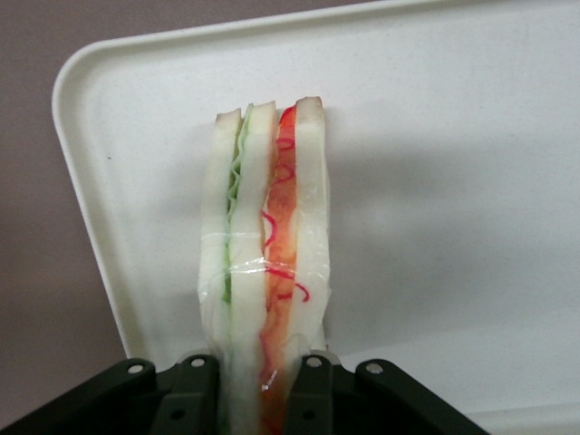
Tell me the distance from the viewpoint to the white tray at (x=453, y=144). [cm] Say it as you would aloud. Eighteen centimetres
